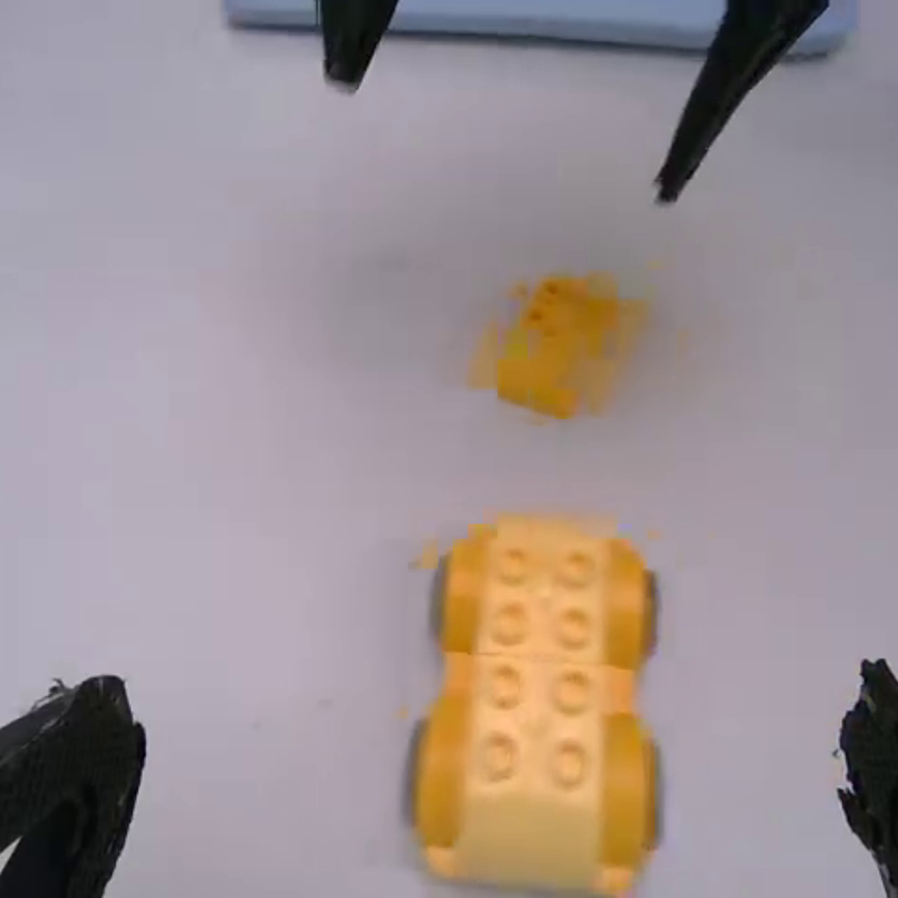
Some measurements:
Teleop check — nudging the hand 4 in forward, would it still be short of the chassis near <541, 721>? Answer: No.
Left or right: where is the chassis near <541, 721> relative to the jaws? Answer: Right.
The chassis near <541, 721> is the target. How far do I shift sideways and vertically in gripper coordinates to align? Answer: Right: 0.5 in / down: 2.2 in.
